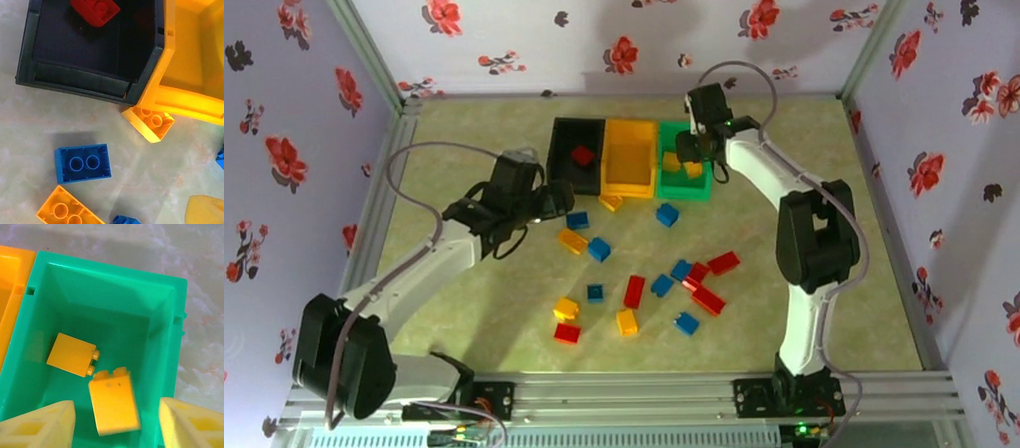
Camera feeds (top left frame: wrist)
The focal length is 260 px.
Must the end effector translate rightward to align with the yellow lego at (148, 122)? yes
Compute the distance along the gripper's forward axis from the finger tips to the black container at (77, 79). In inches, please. Something like 6.0 in.
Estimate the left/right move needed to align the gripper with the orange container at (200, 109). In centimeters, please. Best guess: 12.2 cm right.
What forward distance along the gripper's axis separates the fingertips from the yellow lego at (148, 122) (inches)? 6.4 in more.
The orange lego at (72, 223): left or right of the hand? Easy: left.
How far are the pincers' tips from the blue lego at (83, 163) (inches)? Roughly 5.7 in.
